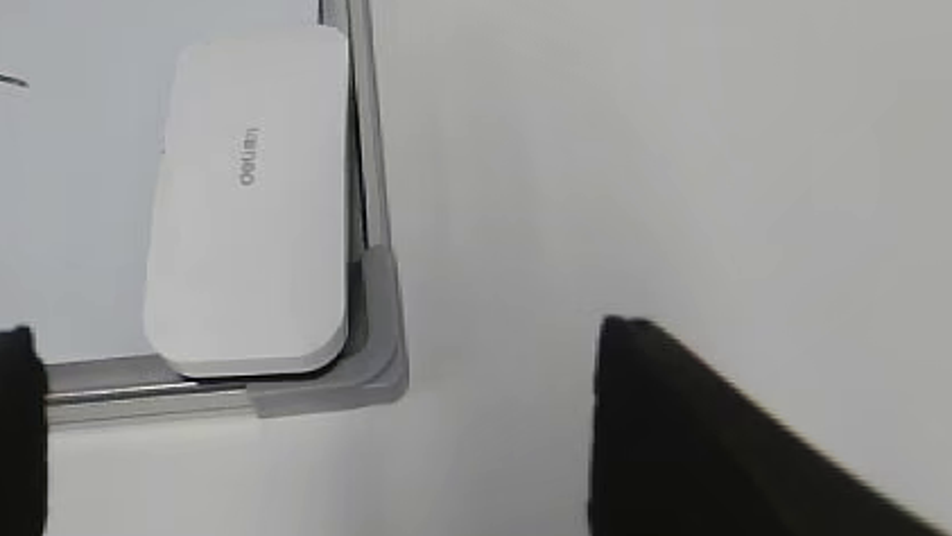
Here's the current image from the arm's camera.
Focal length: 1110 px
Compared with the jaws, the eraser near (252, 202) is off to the left.
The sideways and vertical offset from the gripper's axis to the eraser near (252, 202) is 1 inch left and 3 inches down.
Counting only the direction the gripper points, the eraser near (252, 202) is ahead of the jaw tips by 8 inches.
